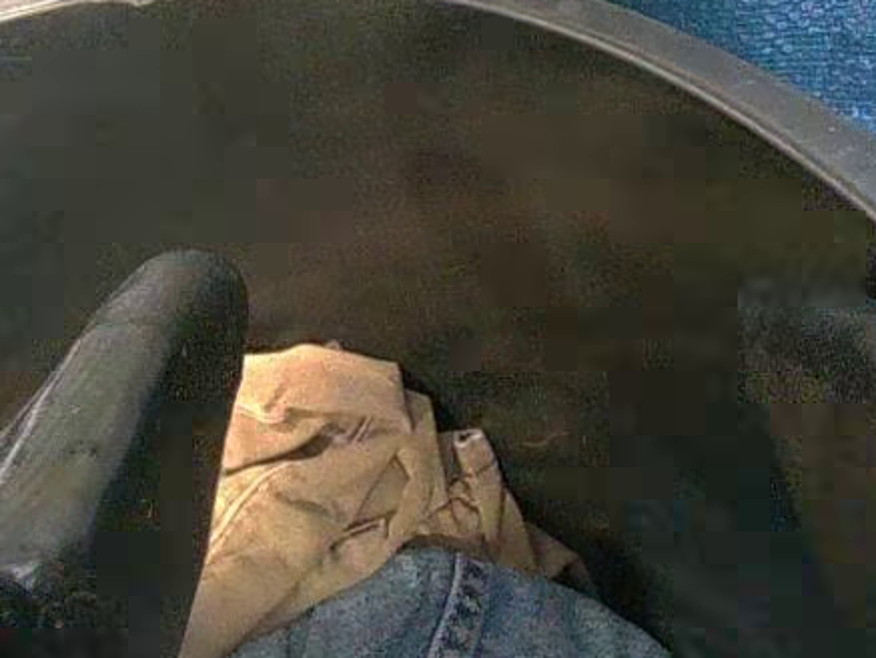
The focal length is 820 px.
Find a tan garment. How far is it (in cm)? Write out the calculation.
Pixel: (339, 472)
Edges: (292, 349), (361, 577)
Span in pixels = √((361 - 292)² + (577 - 349)²) = 238 px
Real span ≈ 6.7 cm
Depth = focal length × real span / span in pixels = 820 × 6.7 / 238 = 23.1 cm
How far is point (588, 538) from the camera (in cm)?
24.5
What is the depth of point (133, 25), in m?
0.180
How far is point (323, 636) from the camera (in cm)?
21.2
